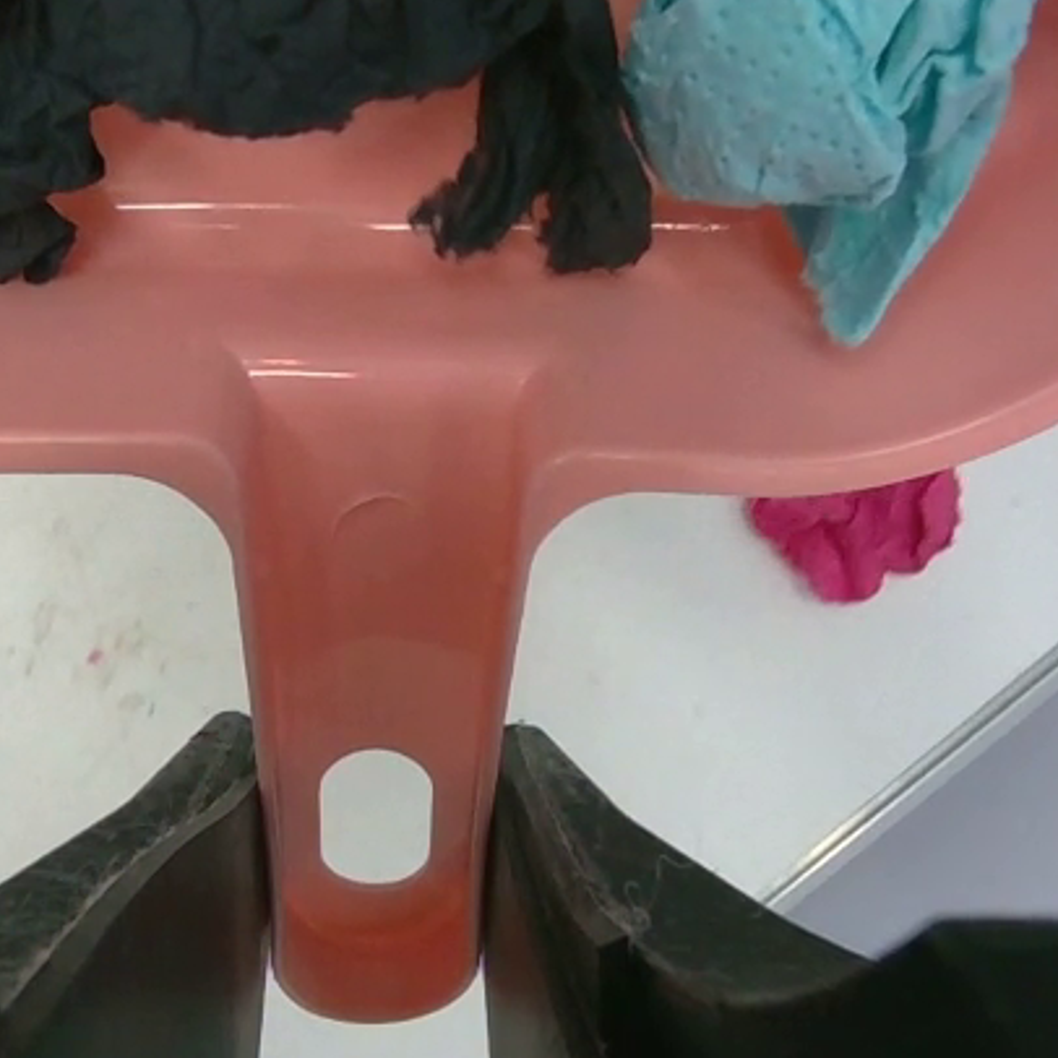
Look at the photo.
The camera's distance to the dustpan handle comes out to 102 millimetres.
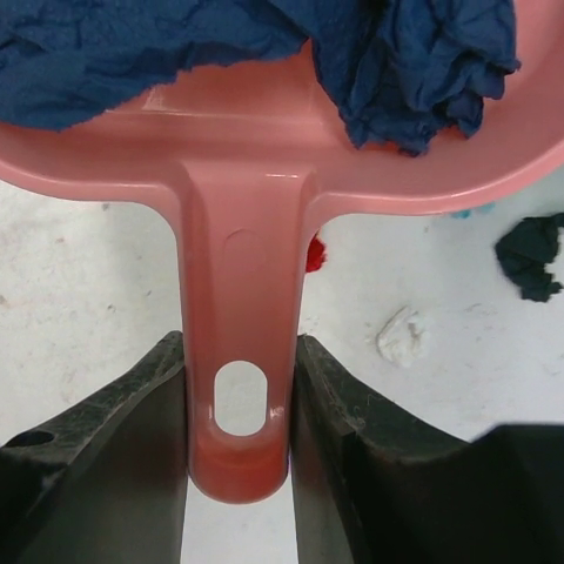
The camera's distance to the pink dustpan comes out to 113 millimetres.
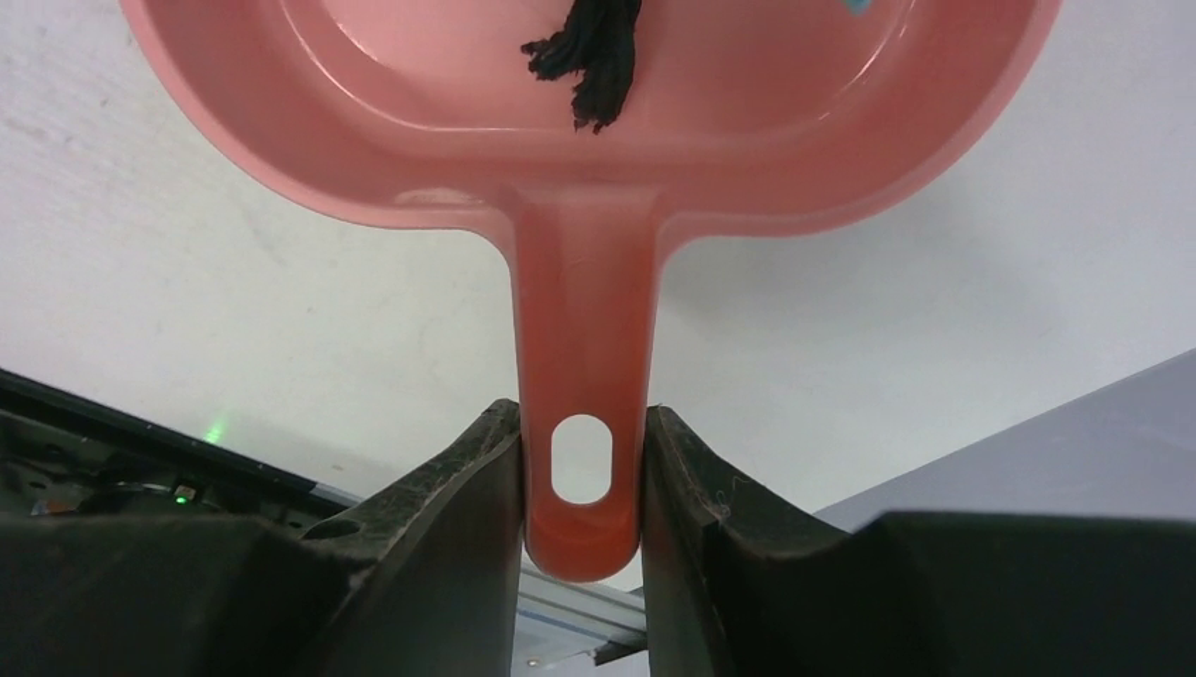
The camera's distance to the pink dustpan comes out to 115 millimetres.
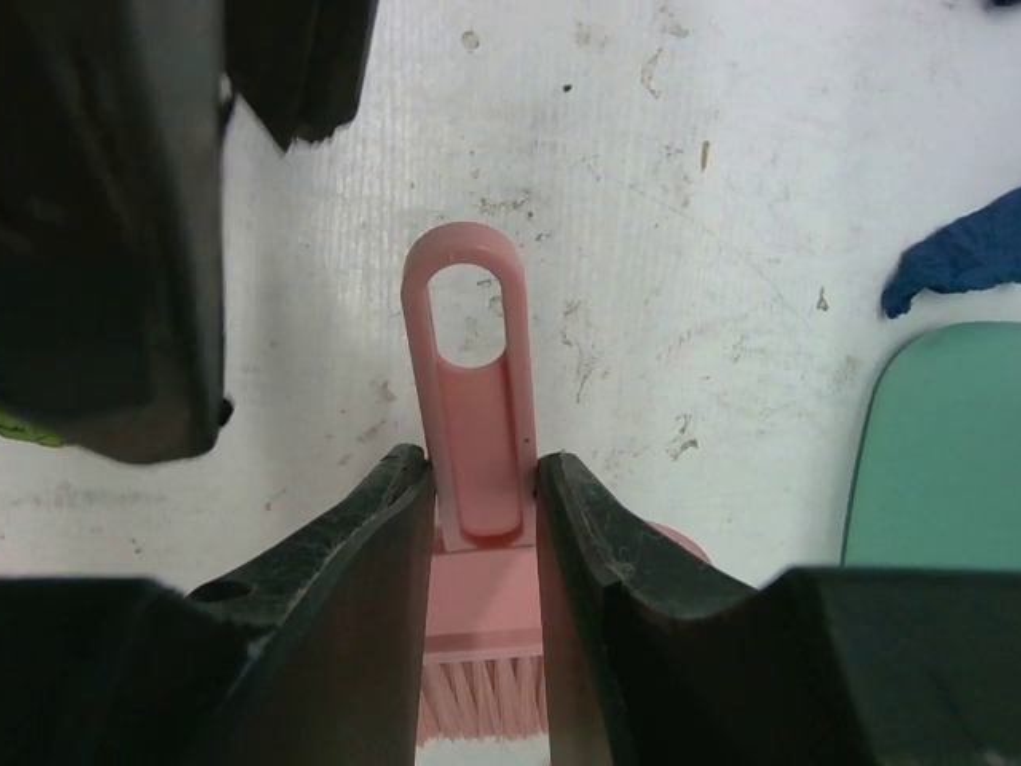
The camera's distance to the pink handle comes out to 133 millimetres.
